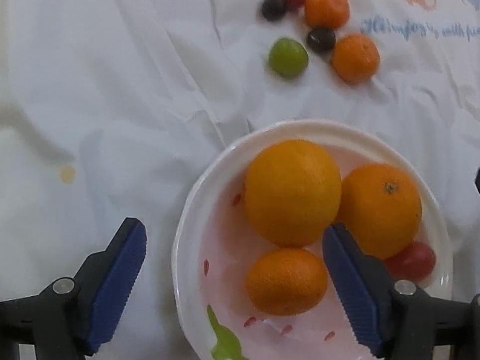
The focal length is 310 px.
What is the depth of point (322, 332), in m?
0.167
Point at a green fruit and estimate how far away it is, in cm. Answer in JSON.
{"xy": [288, 59], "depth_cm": 22.6}
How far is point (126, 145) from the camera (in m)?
0.183
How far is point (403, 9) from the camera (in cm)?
29.3
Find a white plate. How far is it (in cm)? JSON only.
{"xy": [192, 225], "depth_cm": 16.5}
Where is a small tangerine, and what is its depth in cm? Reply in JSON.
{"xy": [287, 281], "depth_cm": 14.5}
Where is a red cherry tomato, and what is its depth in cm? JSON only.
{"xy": [411, 259], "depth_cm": 17.2}
